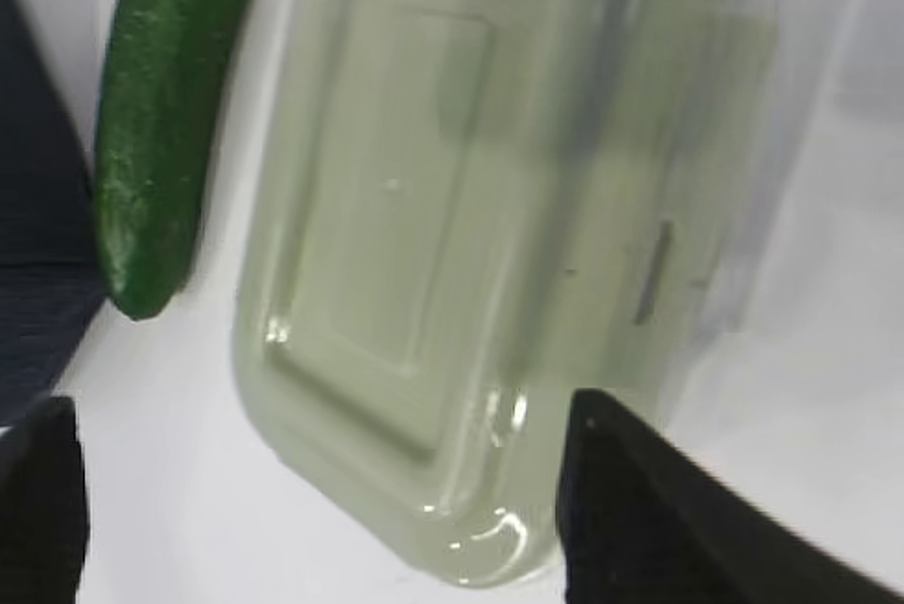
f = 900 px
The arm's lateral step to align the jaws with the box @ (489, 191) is 3 cm right.
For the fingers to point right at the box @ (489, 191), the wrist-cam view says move up.
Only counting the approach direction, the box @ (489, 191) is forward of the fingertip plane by 6 cm.
